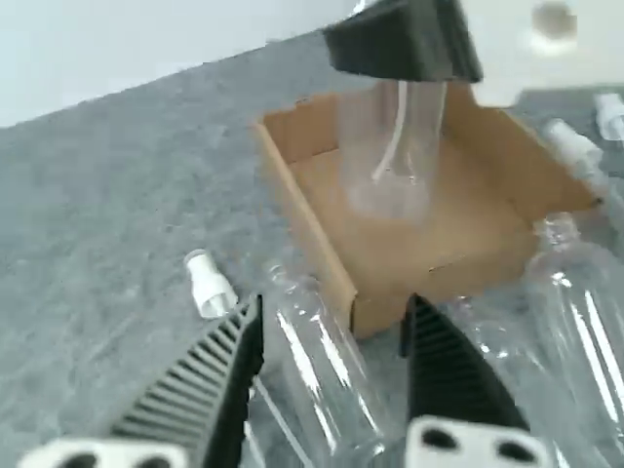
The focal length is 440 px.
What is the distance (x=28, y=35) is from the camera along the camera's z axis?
446 mm

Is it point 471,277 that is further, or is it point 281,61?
point 281,61

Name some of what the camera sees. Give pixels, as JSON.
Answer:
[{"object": "held bottle", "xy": [394, 146]}]

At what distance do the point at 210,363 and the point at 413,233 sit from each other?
24.8 cm

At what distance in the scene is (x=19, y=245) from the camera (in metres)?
0.34

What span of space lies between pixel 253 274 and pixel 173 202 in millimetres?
107

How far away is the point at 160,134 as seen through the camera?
42.0 centimetres

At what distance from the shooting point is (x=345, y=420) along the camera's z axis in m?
0.22

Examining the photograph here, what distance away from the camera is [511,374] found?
0.24 m

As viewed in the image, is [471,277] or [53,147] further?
[53,147]

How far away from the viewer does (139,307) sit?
0.973 ft

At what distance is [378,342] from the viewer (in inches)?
10.13

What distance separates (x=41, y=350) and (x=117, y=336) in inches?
1.95

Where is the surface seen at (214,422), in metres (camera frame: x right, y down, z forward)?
(-0.018, 0.034, 0.082)

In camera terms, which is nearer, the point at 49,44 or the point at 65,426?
the point at 65,426

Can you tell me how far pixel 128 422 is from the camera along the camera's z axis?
0.08 metres

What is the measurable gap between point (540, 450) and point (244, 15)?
55.0 centimetres

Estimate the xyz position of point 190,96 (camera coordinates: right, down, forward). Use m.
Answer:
(-0.124, -0.148, 0.457)
